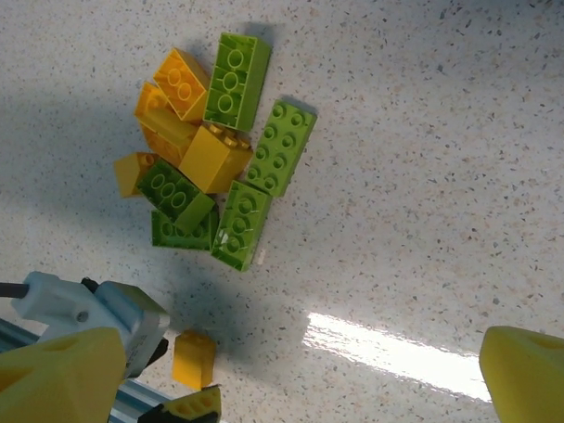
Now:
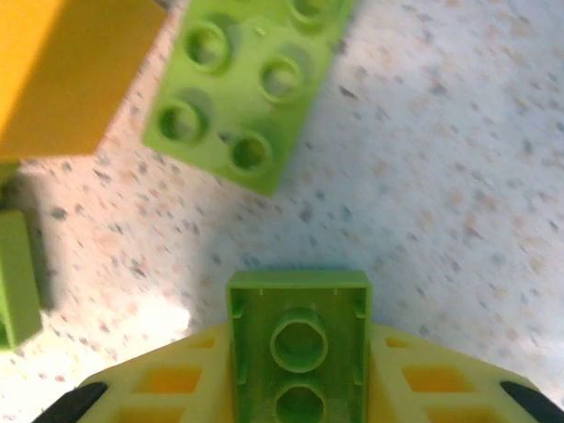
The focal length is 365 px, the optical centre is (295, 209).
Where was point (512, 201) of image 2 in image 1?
[358, 204]
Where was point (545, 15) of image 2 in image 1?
[365, 140]
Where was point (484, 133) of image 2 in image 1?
[347, 179]
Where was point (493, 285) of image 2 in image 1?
[353, 235]
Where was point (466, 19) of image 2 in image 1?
[340, 142]
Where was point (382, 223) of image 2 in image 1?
[314, 209]
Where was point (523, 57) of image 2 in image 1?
[359, 154]
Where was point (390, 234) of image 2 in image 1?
[317, 213]
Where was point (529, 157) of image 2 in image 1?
[363, 188]
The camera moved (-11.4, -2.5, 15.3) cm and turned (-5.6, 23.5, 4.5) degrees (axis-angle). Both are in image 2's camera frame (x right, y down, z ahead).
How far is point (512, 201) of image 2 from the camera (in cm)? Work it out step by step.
Match in image 1: (358, 204)
Lens distortion: small
Corrected for the turn = (358, 204) rotated by (5.6, -23.5, -4.5) degrees = (204, 168)
Shift in x = 204 - 512 = -308 px
Pixels from centre = 204 - 295 = -91 px
Depth = (focal length * move right - pixels from centre * move ahead) / shift = (365 * (-11.4) - (-91) * 15.3) / (-308) = (-4161 - (-1392.3)) / (-308) = -2768.7 / (-308) = 9.0 cm
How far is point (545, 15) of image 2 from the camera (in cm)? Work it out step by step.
Match in image 1: (365, 140)
Lens distortion: small
Corrected for the turn = (365, 140) rotated by (5.6, -23.5, -4.5) degrees = (206, 101)
Shift in x = 206 - 545 = -339 px
Pixels from centre = 206 - 295 = -89 px
Depth = (focal length * move right - pixels from centre * move ahead) / shift = (365 * (-11.4) - (-89) * 15.3) / (-339) = (-4161 - (-1361.7)) / (-339) = -2799.3 / (-339) = 8.3 cm
